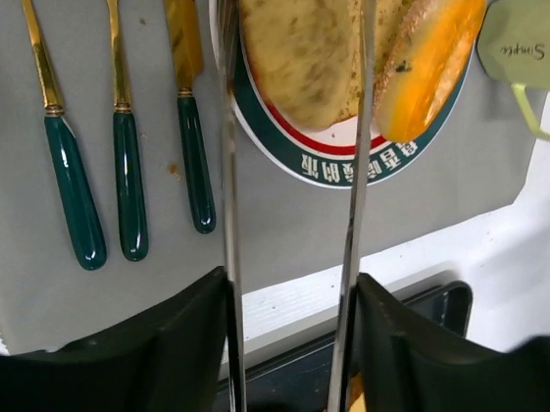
Q: By how much, and which way, is the plate at (325,162) off to the side of the gripper?
A: 1.8 centimetres to the right.
Q: Range to the plate at (325,162)?
A: 25.6 centimetres.
